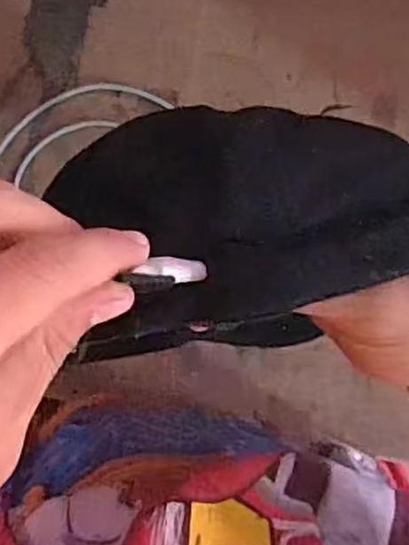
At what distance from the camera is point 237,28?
0.590 metres

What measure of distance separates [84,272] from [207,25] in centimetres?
45.6

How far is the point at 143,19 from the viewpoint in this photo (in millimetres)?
579

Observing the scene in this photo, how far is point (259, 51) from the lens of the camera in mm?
591

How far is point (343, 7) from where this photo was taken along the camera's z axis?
61.2 centimetres

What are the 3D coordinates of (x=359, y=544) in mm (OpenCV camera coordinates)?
(77, 136, 390)

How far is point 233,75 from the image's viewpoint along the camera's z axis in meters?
0.589

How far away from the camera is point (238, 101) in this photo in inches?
23.24

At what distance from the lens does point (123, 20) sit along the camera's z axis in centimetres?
57.7

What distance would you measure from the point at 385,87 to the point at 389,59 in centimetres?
2.6

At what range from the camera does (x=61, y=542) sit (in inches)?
14.17

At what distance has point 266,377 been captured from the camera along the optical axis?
0.580m

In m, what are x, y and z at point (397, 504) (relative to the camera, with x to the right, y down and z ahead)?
(0.101, 0.120, 0.404)

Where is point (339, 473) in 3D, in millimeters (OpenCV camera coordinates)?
(69, 103, 394)

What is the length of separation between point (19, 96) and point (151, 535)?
39.4cm

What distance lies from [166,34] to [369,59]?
18.3cm
